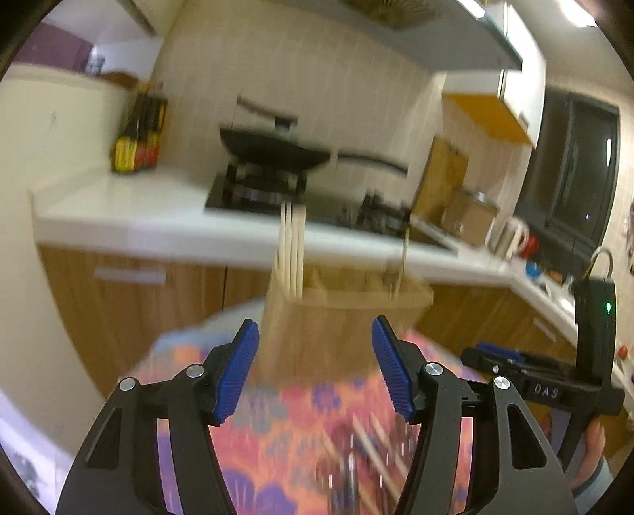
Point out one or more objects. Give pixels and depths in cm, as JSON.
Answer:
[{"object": "black frying pan", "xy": [277, 153], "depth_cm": 49.8}]

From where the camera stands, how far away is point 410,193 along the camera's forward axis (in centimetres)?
113.5

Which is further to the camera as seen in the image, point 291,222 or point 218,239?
point 218,239

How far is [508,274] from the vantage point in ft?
2.501

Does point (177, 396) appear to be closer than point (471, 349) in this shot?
Yes

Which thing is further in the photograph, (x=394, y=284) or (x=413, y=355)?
(x=394, y=284)

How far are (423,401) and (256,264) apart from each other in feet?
1.141

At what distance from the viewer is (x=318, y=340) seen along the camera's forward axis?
0.238 metres

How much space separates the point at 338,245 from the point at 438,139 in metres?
1.010

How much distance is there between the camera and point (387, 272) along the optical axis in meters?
0.300

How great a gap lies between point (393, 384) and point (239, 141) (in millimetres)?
547

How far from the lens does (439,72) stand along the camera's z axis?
2.580ft

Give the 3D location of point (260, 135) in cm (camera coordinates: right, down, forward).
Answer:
(-12.0, -27.0, 45.4)

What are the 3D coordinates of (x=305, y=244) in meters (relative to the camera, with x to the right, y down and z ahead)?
(-0.018, -0.031, 0.397)

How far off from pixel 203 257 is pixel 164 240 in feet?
0.224

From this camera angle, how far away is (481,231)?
922mm

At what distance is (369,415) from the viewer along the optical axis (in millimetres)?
258

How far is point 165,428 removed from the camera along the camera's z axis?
164 mm
